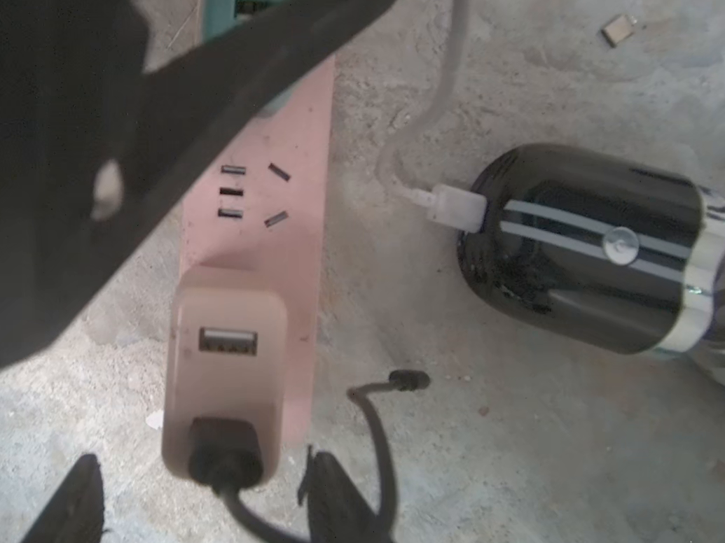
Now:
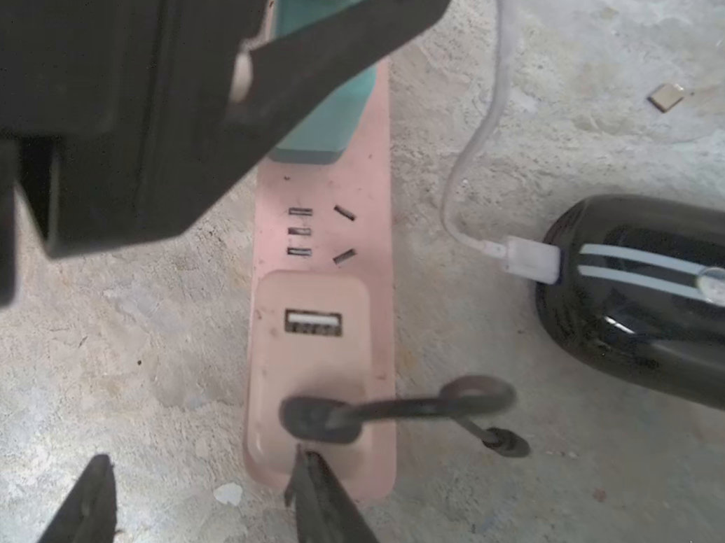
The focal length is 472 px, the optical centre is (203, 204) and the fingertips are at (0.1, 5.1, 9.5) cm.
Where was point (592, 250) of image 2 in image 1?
[515, 207]
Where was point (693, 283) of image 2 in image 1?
[598, 242]
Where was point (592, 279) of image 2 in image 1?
[510, 235]
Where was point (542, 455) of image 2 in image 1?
[441, 379]
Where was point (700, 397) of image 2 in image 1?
[581, 336]
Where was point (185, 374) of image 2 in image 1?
[117, 313]
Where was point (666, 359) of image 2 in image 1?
[558, 306]
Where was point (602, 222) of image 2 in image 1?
[529, 176]
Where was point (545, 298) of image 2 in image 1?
[465, 244]
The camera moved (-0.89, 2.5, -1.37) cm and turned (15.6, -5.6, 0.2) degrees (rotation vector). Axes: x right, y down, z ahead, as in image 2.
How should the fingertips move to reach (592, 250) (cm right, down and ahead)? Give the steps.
Same point in image 1: (515, 207)
Lens distortion: small
Corrected for the turn = (515, 207) rotated by (-15.6, 5.6, -0.2) degrees = (602, 343)
Parallax in y = 343 - 250 = 93 px
Pixels from centre = 343 - 204 = 139 px
Depth = (focal length * move down - pixels from centre * move ahead) / parallax = (472 * 2.5 - 139 * (-1.37)) / 93 = (1180 - (-190.43)) / 93 = 1370.43 / 93 = 14.7 cm
Right of the camera ~ 12.2 cm
Down from the camera ~ 1.3 cm
From the fingertips = (right, down, depth) - fingertips = (12.2, 1.3, 14.7) - (0.1, 5.1, 9.5) = (12.1, -3.8, 5.2) cm
If I closed now, would that point be between the fingertips? no
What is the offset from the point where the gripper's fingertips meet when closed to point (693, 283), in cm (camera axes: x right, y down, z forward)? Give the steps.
Same point in image 1: (598, 242)
Lens distortion: small
Corrected for the turn = (598, 242) rotated by (-15.6, 5.6, -0.2) degrees = (715, 387)
Parallax in y = 387 - 283 = 104 px
Pixels from centre = 387 - 204 = 183 px
Depth = (focal length * move down - pixels from centre * move ahead) / parallax = (472 * 2.5 - 183 * (-1.37)) / 104 = (1180 - (-250.71)) / 104 = 1430.71 / 104 = 13.8 cm
Right of the camera ~ 14.4 cm
Down from the camera ~ 2.1 cm
From the fingertips = (right, down, depth) - fingertips = (14.4, 2.1, 13.8) - (0.1, 5.1, 9.5) = (14.3, -3.0, 4.3) cm
If I closed now, would that point be between the fingertips? no
